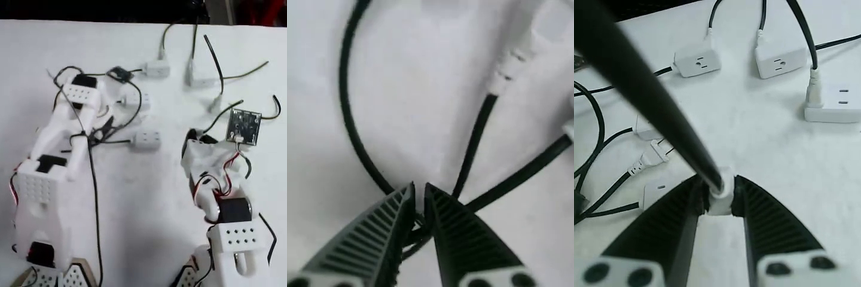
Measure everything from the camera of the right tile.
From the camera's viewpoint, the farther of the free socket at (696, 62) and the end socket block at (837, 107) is the free socket.
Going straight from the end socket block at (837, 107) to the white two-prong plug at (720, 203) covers 16 cm.
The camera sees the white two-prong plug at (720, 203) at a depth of 12 cm.
